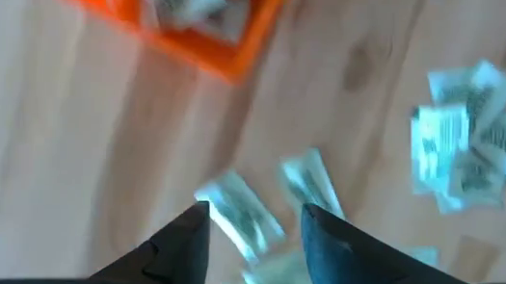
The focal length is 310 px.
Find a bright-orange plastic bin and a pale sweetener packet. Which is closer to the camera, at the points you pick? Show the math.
Bright-orange plastic bin: at (220, 63), depth ≈ 16.9 cm
Pale sweetener packet: at (439, 123), depth ≈ 22.1 cm
Comparison: 16.9 < 22.1
Closer to the camera: bright-orange plastic bin
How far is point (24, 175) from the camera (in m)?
0.226
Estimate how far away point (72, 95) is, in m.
0.224
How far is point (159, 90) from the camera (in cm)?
22.5
